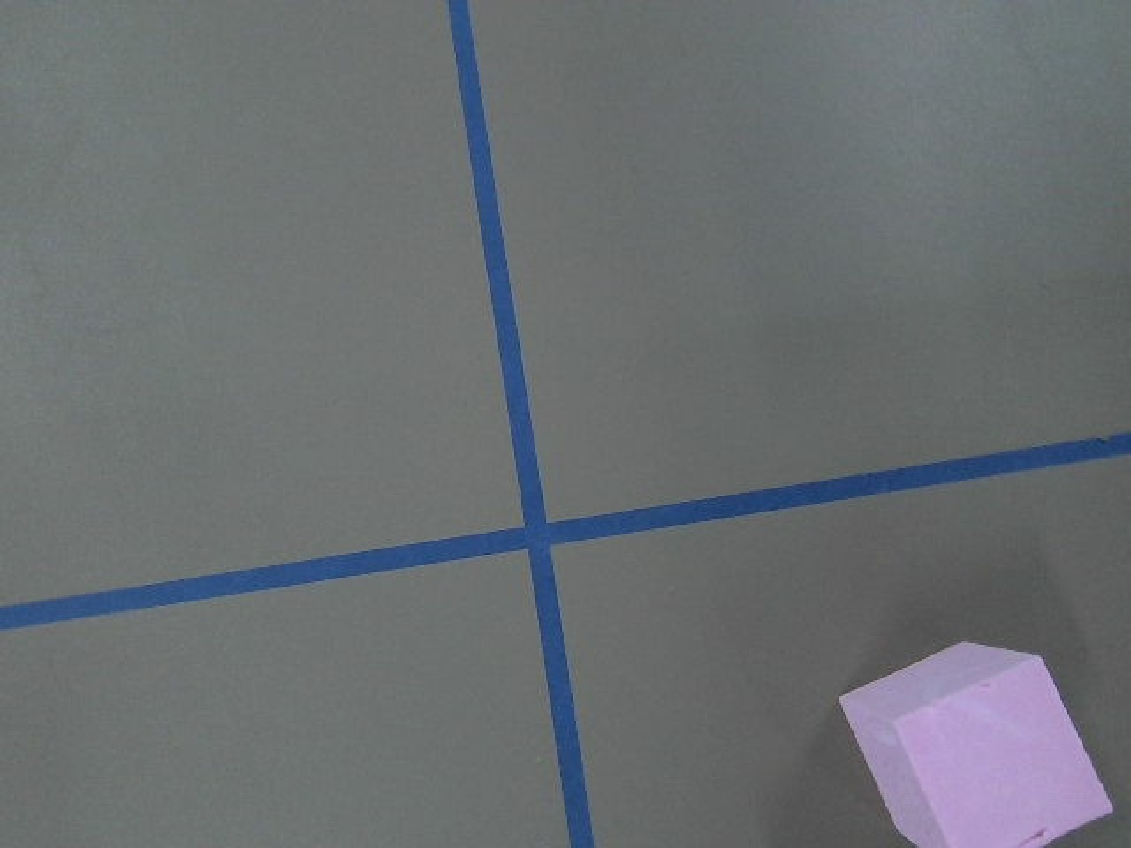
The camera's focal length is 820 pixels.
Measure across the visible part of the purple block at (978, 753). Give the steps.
Real span ≈ 7.8 cm
Opposite edges: (884, 796), (1066, 715)
Span in pixels = √((1066 − 884)² + (796 − 715)²) = 199 px
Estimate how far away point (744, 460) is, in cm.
37.6
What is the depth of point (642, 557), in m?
0.368
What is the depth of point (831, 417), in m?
0.380
